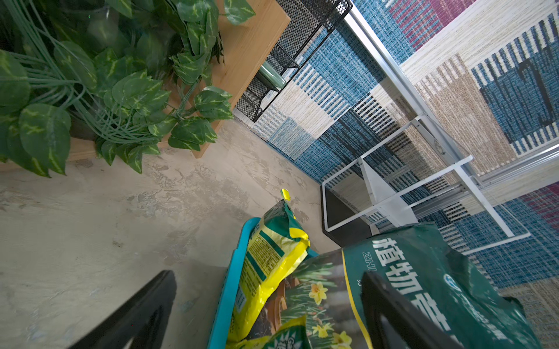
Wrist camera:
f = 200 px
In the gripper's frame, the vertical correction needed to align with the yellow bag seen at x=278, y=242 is 3.5 inches down.
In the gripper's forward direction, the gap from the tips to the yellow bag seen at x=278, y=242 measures 4.3 inches.
